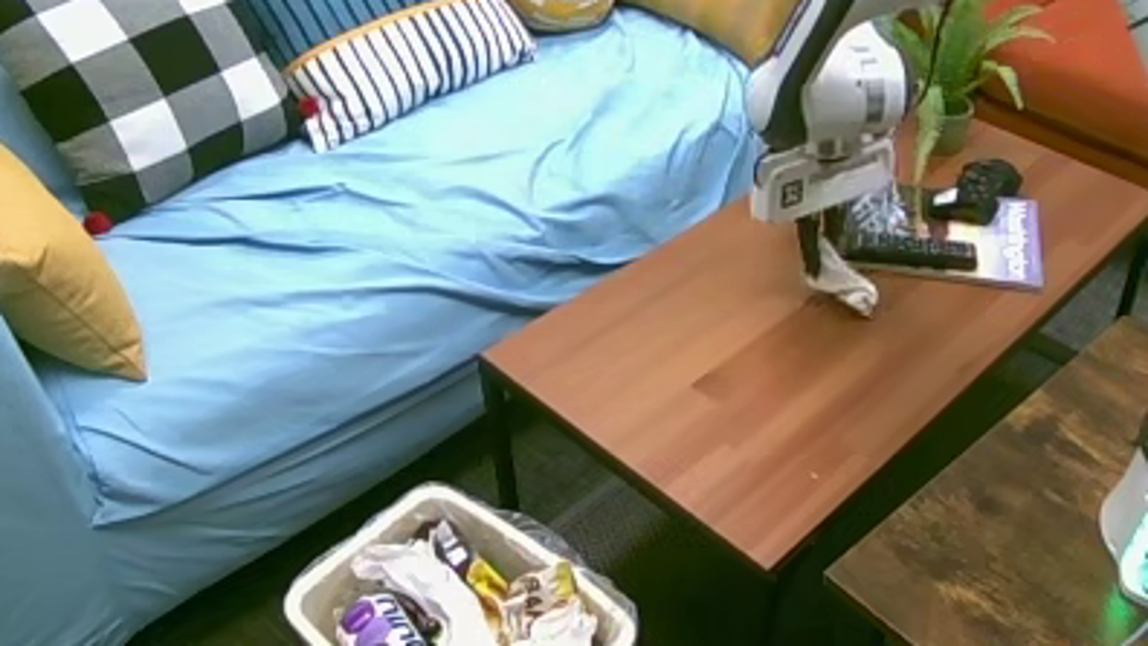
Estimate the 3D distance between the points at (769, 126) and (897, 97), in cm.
13.7
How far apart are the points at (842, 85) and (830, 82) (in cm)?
1.3
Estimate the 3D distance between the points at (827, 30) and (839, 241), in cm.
39.7
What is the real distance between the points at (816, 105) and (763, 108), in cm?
5.5
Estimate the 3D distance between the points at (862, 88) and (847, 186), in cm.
21.7
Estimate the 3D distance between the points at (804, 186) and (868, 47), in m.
0.198
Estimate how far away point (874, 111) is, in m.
1.198
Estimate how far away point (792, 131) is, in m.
1.173
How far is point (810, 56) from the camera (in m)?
1.111
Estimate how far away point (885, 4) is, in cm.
105.1
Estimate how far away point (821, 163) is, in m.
1.336
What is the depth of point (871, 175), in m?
1.397
